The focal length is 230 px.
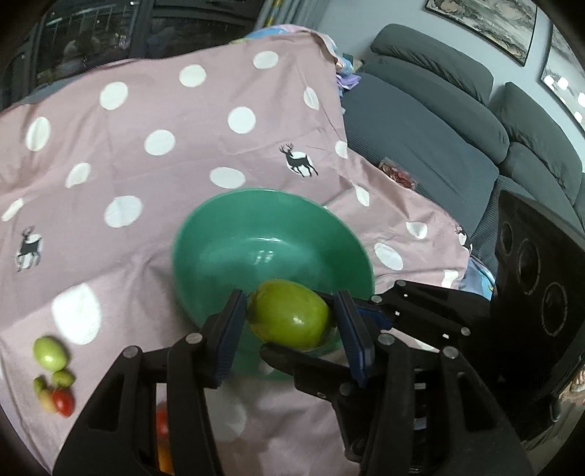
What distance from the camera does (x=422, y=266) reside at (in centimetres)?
42.7

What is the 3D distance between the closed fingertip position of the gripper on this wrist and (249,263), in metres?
0.166

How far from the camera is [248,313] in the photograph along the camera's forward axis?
0.113 meters

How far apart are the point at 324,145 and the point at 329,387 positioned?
1.826 ft

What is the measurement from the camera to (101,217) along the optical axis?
0.824 ft

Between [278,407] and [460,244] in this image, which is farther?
[460,244]

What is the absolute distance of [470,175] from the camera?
0.542 metres

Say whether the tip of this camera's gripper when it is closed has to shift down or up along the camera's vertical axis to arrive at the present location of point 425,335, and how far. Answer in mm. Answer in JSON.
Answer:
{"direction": "down", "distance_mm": 24}

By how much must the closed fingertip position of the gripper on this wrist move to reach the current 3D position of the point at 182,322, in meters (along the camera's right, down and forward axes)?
(-0.104, 0.043, 0.052)

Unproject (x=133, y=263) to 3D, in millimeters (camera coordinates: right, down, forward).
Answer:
(-178, 27, 203)

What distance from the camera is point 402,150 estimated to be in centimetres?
58.8

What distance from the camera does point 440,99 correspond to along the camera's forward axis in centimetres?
57.9

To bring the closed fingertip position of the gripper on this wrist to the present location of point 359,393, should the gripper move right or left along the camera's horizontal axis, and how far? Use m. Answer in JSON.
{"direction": "right", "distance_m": 0.027}

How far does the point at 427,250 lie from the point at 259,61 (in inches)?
25.61

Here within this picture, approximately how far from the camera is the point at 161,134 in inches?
15.22

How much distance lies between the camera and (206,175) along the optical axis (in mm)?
385

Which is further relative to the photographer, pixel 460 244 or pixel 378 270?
pixel 460 244

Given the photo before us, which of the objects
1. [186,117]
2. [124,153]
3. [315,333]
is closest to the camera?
[315,333]

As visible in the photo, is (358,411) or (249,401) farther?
(249,401)

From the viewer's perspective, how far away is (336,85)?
0.535 metres

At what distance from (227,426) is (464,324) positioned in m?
0.194

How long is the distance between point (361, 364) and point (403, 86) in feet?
3.069

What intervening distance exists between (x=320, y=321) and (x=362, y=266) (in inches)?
6.02

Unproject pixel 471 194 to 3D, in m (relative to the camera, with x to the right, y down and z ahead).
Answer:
(0.568, -0.144, 0.538)

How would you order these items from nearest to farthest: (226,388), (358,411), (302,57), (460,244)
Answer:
(358,411), (226,388), (302,57), (460,244)

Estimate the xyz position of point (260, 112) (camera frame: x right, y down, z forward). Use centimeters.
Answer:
(-8.0, -31.0, 48.4)

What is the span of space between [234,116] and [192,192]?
248 millimetres
